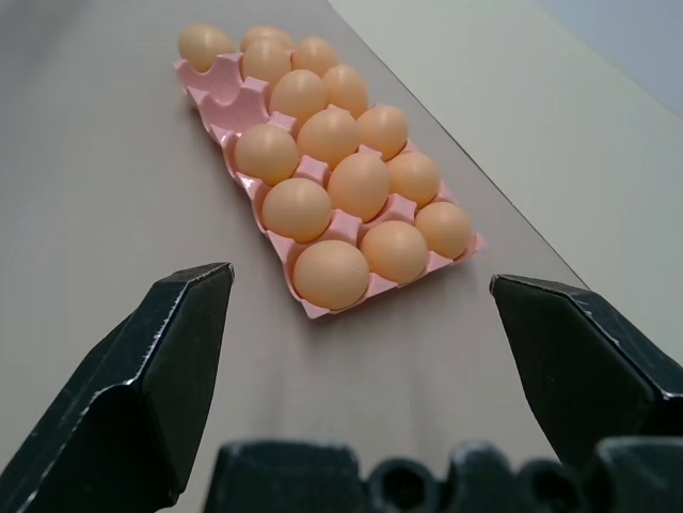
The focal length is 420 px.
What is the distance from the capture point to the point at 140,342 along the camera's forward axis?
61mm

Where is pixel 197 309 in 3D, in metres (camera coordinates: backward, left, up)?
(-0.075, 0.025, -0.010)

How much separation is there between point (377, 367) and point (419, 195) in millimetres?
117

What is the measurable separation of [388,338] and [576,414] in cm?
17.9

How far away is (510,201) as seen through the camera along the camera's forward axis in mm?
356

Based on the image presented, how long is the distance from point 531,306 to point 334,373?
0.518ft

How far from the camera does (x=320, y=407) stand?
214 millimetres

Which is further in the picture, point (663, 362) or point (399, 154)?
point (399, 154)

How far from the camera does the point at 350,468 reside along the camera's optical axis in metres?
0.048

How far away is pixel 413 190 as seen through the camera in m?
0.279

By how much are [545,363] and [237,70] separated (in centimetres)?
32.0

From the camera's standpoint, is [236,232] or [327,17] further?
[327,17]

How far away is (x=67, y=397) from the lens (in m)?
0.055

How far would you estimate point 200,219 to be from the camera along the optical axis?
27.3 centimetres

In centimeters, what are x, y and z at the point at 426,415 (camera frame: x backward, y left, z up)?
(-22.1, -4.8, -8.4)

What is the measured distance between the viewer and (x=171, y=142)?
1.004ft

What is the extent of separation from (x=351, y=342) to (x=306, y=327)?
27 mm

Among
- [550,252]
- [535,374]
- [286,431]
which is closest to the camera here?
[535,374]

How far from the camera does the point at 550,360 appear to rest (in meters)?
0.078

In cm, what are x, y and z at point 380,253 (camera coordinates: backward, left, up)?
(-24.1, -2.5, 0.1)

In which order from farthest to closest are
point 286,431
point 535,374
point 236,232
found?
point 236,232 > point 286,431 > point 535,374

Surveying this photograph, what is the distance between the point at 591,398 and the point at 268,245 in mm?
226

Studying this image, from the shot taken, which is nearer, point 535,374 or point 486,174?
point 535,374
